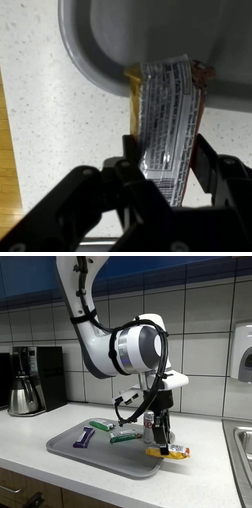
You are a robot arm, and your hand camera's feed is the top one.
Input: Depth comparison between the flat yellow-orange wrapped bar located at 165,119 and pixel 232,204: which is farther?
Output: The flat yellow-orange wrapped bar located at 165,119
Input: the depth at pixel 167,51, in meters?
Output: 0.199 meters
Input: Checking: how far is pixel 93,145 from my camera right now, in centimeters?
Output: 24.3 centimeters
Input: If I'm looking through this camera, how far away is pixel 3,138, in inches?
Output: 49.4 inches
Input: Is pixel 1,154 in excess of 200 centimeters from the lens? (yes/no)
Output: No
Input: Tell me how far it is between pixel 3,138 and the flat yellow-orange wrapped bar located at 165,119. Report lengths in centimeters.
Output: 128.3 centimeters
